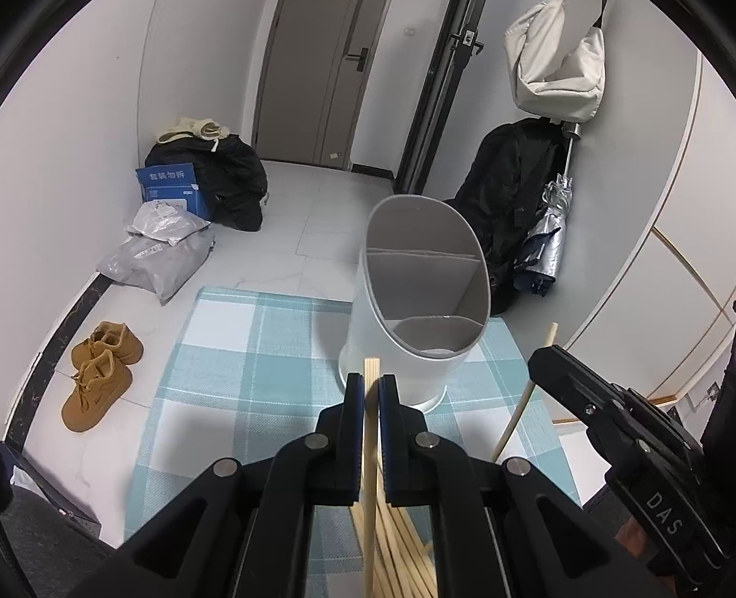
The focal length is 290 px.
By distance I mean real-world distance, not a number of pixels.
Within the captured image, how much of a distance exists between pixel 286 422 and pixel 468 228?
23.8cm

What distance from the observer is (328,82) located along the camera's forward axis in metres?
1.821

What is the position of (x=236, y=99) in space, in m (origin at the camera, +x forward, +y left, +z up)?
(1.631, 0.958, 1.481)

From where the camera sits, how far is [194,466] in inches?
7.10

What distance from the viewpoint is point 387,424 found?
84 millimetres

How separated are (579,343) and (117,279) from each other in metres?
1.334

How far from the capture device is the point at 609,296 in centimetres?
35.1

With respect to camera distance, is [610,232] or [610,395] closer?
[610,395]

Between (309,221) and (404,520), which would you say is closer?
(404,520)

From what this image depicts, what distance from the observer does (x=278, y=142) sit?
2.136 m

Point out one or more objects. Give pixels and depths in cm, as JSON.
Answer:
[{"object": "folded umbrella", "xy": [545, 235], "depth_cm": 41.7}, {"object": "door", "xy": [321, 73], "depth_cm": 176.8}, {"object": "white utensil holder", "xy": [417, 292], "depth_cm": 24.7}, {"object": "teal plaid cloth", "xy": [237, 368], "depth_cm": 26.8}, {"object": "blue box", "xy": [172, 188], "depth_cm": 93.8}, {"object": "white bag", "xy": [562, 100], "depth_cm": 30.9}]

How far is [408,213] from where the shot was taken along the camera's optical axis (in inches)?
9.51

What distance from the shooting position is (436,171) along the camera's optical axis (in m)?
1.157

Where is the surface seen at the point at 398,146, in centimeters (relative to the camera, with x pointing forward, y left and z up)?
(218.6, -25.3, 126.3)

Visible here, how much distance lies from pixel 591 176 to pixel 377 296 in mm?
461

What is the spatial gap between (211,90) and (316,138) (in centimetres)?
103.8

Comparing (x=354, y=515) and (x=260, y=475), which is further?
(x=354, y=515)

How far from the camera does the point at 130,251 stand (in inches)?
31.43
